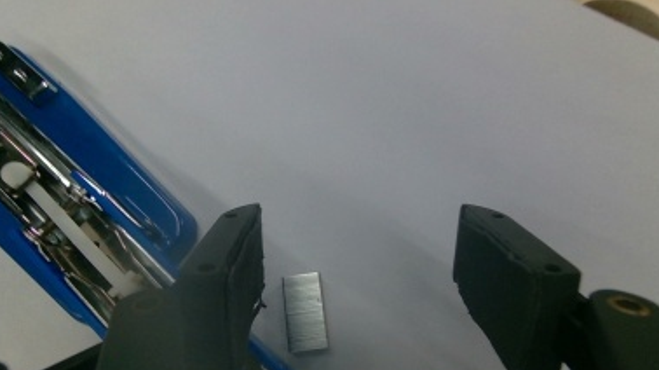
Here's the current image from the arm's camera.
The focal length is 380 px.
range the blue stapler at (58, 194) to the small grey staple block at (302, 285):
3.1 inches
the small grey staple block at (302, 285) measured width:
0.5 inches
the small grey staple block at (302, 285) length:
1.0 inches
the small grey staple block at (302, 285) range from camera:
5.0 inches
